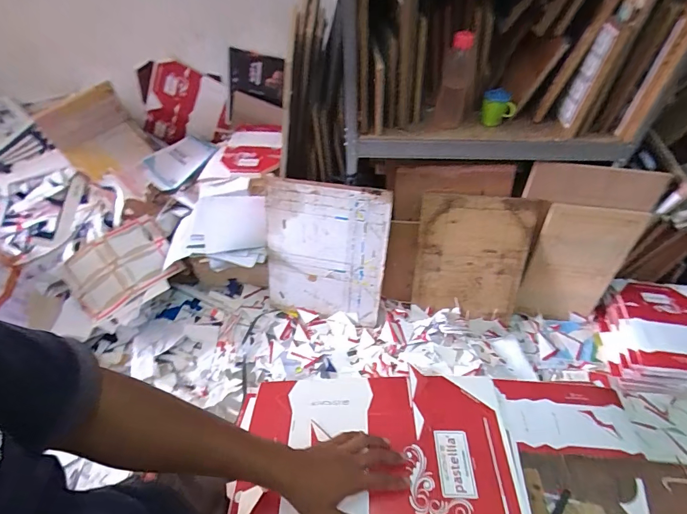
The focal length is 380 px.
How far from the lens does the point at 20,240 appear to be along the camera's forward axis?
1701 millimetres

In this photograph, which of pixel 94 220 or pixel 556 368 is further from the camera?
pixel 94 220

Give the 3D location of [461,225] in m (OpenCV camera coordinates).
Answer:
(0.436, -0.115, 1.411)

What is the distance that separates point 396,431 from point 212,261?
46.77 inches

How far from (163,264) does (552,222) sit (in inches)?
62.48

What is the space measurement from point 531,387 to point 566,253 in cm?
54.1

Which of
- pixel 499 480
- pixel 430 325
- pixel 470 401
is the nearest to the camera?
pixel 499 480

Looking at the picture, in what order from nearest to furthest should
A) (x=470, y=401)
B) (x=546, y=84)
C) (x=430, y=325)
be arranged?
1. (x=470, y=401)
2. (x=546, y=84)
3. (x=430, y=325)

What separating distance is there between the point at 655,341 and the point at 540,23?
3.897ft

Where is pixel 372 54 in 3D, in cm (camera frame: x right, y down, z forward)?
(8.1, -57.7, 108.4)

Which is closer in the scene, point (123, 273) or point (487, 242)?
point (487, 242)

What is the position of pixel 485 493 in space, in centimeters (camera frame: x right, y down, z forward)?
(19.4, 32.4, 52.0)

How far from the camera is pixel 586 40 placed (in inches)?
41.79

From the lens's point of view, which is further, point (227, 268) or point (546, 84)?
point (227, 268)

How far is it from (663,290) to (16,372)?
1.989 m

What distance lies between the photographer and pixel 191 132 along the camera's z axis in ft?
6.852

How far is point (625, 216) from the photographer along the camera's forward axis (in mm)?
1337

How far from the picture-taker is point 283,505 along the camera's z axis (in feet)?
1.678

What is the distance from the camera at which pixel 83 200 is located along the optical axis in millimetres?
1801

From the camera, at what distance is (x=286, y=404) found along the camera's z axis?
64.2 cm

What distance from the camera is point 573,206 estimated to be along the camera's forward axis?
134.9 centimetres

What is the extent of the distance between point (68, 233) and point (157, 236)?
39.6 centimetres

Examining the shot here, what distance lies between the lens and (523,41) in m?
1.163
